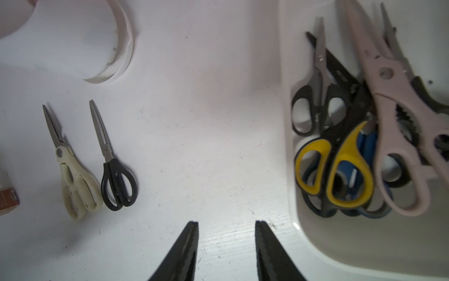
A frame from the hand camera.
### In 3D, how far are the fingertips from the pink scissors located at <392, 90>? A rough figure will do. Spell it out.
eighteen centimetres

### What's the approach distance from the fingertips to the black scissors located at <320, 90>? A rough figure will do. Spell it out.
eleven centimetres

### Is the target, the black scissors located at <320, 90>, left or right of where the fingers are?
right

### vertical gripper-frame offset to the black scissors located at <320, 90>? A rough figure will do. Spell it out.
six centimetres up

